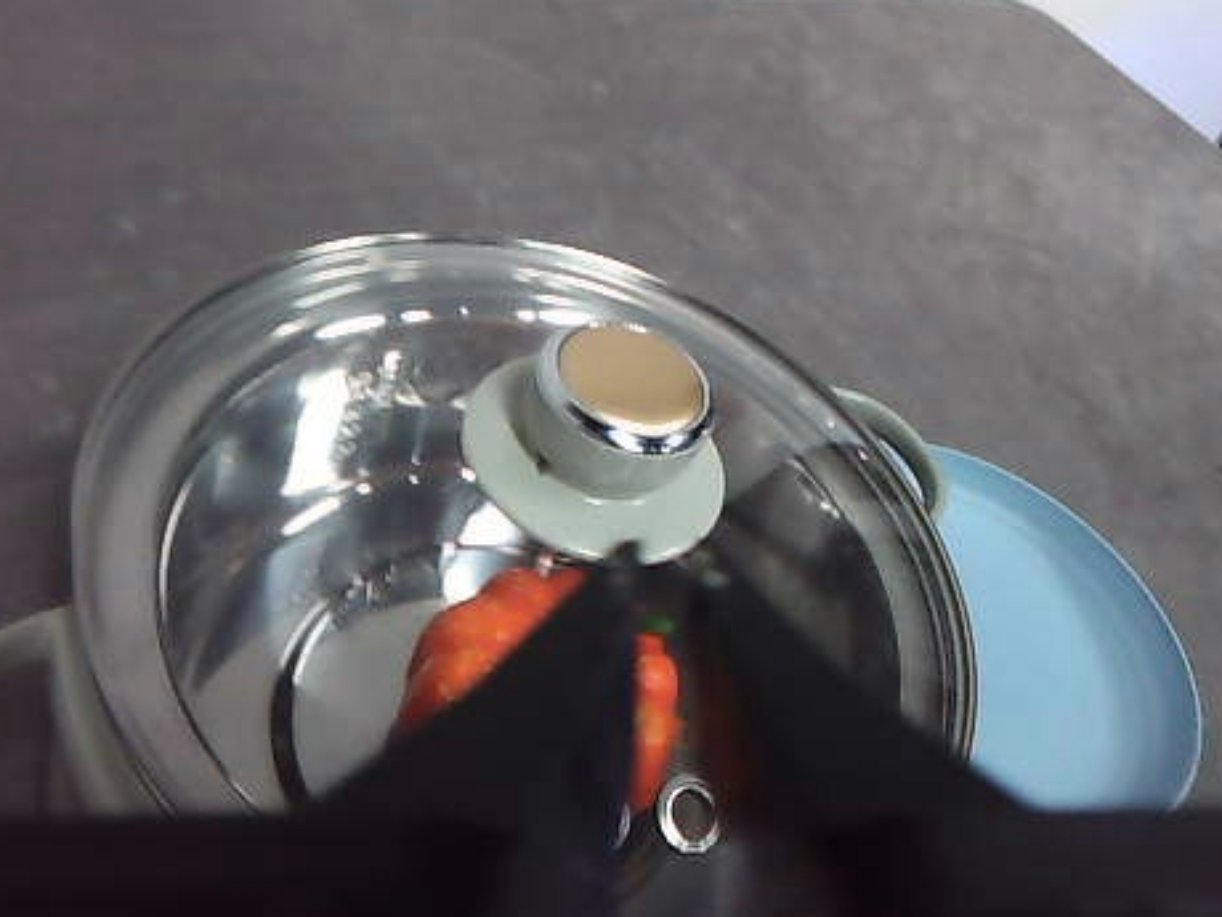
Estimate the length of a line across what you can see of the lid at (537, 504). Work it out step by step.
Physical span ≈ 23.9 cm
Edge pixels: (76, 542), (897, 475)
Span in pixels = sqrt((897 - 76)^2 + (542 - 475)^2) = 824 px
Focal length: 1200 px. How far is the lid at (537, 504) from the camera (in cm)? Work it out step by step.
Depth = focal length * physical span / span in pixels = 1200 * 23.9 / 824 = 34.8 cm
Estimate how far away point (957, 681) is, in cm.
34.1
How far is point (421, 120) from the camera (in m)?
0.70
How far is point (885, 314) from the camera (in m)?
0.70
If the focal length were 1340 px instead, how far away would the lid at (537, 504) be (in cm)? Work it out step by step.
Depth = focal length * physical span / span in pixels = 1340 * 23.9 / 824 = 38.9 cm
